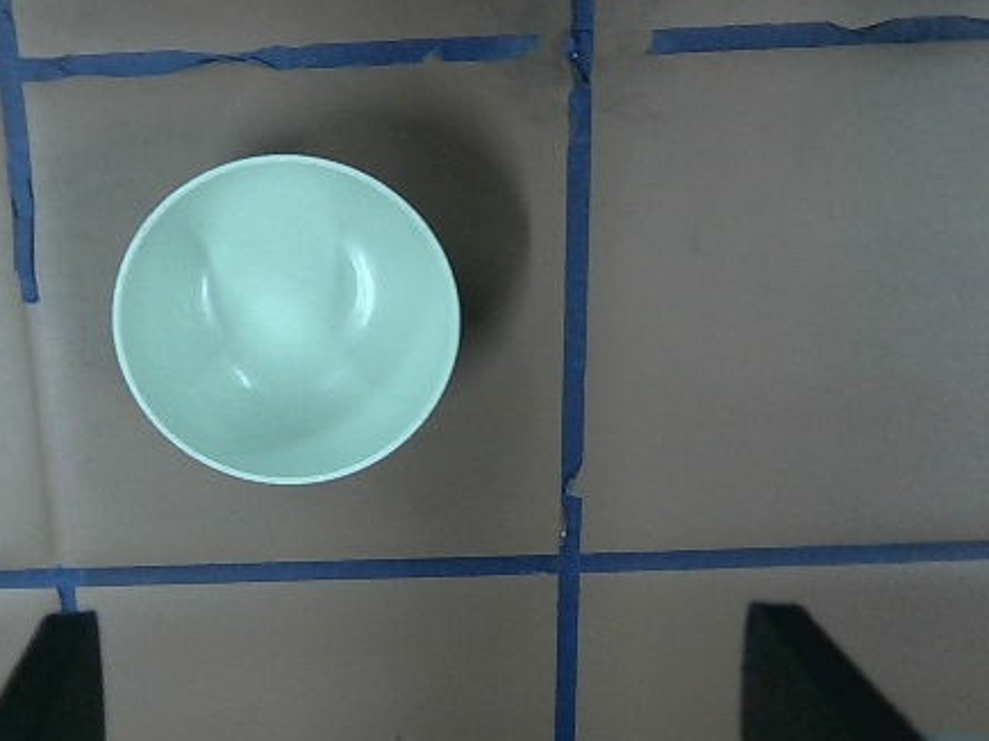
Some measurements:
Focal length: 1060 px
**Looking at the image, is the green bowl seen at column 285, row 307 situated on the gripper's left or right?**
left

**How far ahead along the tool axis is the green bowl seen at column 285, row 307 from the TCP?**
296 millimeters

